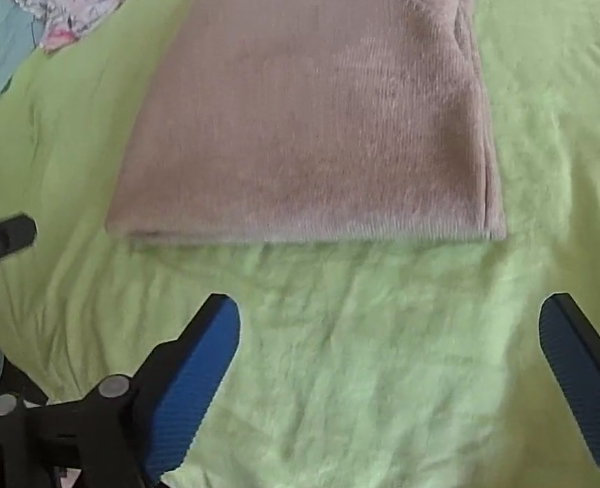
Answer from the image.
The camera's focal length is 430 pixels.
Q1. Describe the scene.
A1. A folded, soft, pinkish-brown fabric item lies on a wrinkled light green sheet. Black gripper parts with blue ridged pads reach in from the lower left and right. Some patterned fabric is partly visible in the top left corner.

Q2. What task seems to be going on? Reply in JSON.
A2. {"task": "folding or handling a soft fabric item"}

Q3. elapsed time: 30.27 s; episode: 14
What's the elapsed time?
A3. The elapsed time is 30.27 s.

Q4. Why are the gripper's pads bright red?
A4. They aren't red; they're blue.

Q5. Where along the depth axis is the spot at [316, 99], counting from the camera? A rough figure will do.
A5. The spot at [316, 99] sits about 22 cm away.

